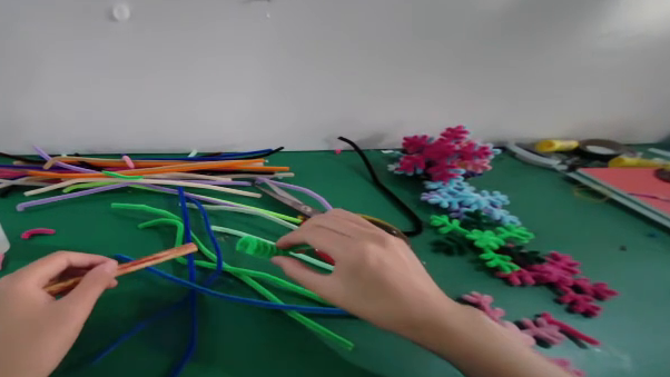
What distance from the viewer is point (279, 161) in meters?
0.555

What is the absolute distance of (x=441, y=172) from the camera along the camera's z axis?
1.872 feet

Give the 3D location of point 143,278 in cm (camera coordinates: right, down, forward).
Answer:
(-15.9, 10.3, 25.8)

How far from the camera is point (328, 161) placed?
0.581 metres

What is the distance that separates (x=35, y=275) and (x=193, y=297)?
0.444 feet

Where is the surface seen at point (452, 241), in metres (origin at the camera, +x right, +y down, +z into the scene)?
(0.122, 0.083, 0.462)

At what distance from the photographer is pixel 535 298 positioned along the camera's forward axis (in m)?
0.426

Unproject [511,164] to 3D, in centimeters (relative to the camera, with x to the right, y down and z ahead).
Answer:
(26.9, -4.4, 75.2)

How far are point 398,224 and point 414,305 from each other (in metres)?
0.242

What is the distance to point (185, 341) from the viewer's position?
226 millimetres

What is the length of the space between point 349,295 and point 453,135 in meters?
0.414

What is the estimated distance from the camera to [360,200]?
500 millimetres

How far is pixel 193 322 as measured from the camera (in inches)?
9.53

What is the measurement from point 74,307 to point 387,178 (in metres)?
0.481

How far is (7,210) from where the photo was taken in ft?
0.948

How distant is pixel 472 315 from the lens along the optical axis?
0.248 meters
